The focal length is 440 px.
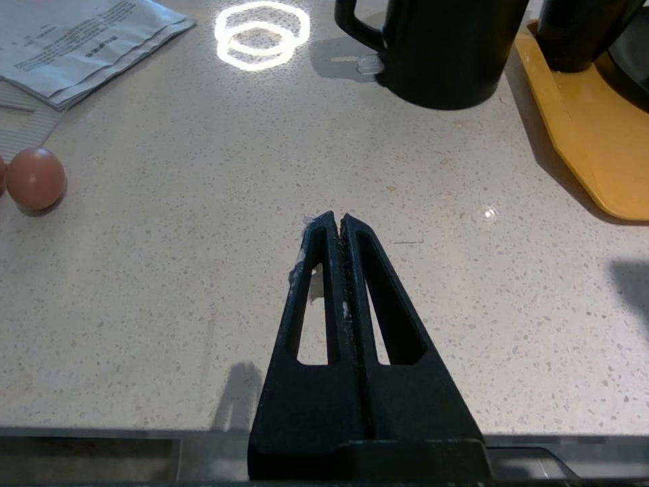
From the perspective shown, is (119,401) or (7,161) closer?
(119,401)

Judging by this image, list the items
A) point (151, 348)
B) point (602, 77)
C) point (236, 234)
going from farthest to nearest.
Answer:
point (602, 77), point (236, 234), point (151, 348)

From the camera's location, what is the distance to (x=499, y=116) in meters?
0.472

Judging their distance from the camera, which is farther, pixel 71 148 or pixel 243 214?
pixel 71 148

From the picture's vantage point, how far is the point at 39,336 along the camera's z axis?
31.1 centimetres

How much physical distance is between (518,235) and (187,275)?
0.922ft

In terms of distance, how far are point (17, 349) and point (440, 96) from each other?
0.442m

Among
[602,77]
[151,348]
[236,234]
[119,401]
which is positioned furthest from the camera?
[602,77]

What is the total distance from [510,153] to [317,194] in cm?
19.9

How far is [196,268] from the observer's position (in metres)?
0.350

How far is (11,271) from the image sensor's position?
33.9 cm

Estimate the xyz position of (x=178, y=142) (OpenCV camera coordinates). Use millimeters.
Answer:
(-147, -101, 426)

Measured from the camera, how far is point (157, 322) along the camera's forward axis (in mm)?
323

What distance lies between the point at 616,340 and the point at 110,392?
37.1 cm

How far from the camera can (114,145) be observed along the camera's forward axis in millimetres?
419

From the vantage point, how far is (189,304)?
33.2 centimetres

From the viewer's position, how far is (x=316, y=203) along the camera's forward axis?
0.393m

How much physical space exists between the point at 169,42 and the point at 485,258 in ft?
1.431

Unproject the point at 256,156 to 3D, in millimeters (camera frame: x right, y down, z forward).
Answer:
(-68, -85, 421)

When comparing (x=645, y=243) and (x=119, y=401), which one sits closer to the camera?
(x=119, y=401)

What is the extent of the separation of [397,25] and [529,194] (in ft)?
0.670

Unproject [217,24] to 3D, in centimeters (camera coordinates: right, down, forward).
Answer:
(-13.7, -27.7, 54.2)

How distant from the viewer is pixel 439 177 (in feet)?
1.376
